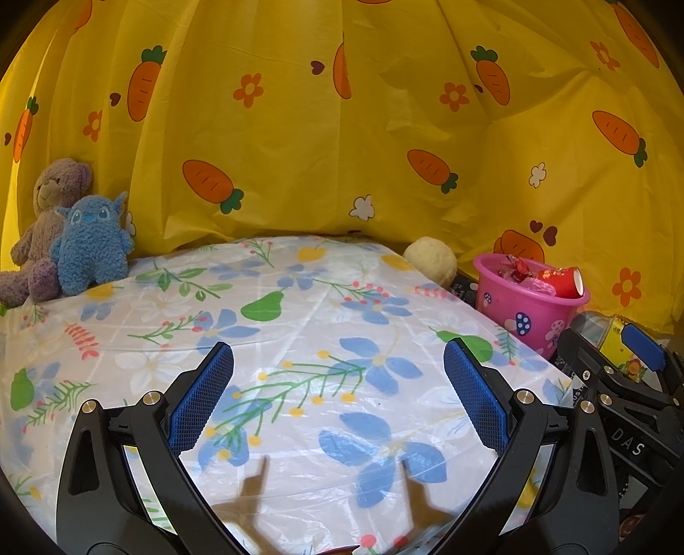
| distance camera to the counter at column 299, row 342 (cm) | 30.1 |
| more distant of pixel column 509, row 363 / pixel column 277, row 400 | pixel column 509, row 363 |
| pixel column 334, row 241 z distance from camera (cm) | 59.0 |
